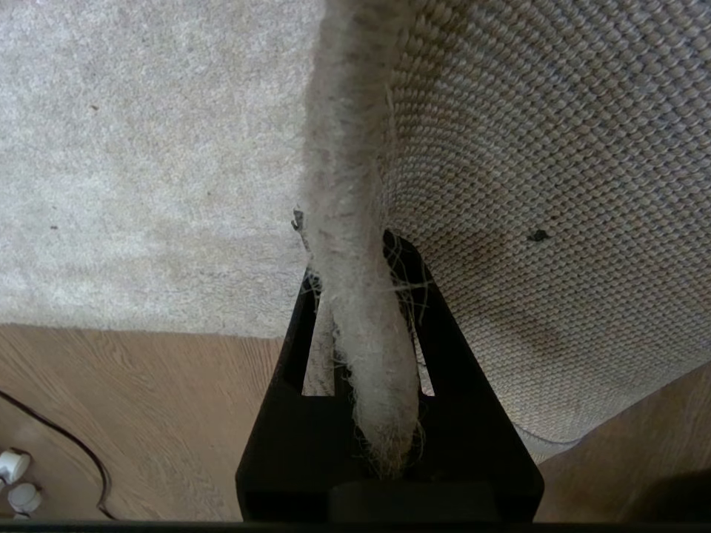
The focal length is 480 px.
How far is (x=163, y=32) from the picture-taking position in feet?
0.824

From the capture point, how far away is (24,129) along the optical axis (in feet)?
1.002

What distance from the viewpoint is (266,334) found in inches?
16.04

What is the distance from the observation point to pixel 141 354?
1.518 feet

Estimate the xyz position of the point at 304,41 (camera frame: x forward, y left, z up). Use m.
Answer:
(0.243, 0.026, 0.113)

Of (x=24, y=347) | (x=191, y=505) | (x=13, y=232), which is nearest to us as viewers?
(x=13, y=232)

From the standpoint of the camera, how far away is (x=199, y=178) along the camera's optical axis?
31.0 centimetres

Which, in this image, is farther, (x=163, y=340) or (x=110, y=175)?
(x=163, y=340)

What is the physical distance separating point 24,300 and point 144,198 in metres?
0.212

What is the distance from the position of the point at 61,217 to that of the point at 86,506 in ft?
2.333

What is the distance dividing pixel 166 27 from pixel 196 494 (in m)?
0.650

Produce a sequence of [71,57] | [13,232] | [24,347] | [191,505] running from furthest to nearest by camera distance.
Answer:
[191,505] > [24,347] > [13,232] > [71,57]

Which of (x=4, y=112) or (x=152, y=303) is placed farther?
(x=152, y=303)

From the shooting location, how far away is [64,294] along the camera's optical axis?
0.418m

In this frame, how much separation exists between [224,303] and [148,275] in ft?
0.213

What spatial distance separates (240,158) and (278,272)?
95 millimetres

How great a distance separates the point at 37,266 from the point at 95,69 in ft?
0.693

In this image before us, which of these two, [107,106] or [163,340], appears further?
[163,340]

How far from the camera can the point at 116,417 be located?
56.7 centimetres

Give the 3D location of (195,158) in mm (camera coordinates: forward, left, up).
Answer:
(301, 102, 69)

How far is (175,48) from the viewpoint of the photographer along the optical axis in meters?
0.256

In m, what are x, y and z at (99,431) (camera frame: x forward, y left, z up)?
(0.603, 0.332, -0.215)

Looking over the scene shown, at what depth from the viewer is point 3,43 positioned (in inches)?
10.52
